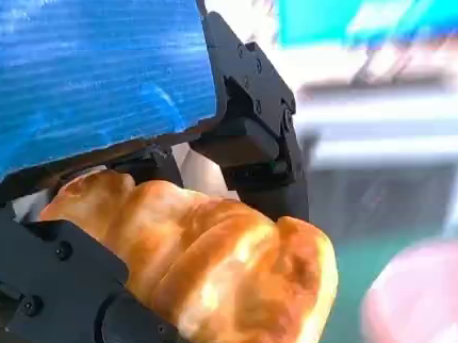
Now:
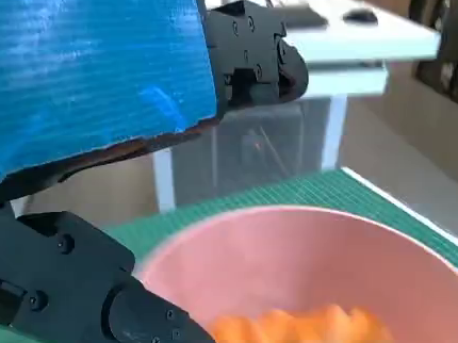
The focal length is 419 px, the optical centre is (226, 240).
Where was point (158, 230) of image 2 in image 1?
hidden
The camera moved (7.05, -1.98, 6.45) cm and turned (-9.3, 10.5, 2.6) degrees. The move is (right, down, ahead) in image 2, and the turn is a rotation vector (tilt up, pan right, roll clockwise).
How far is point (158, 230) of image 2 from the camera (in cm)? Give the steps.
Match in image 1: hidden, so can't triangulate
Depth by eye ≈ 43.9 cm
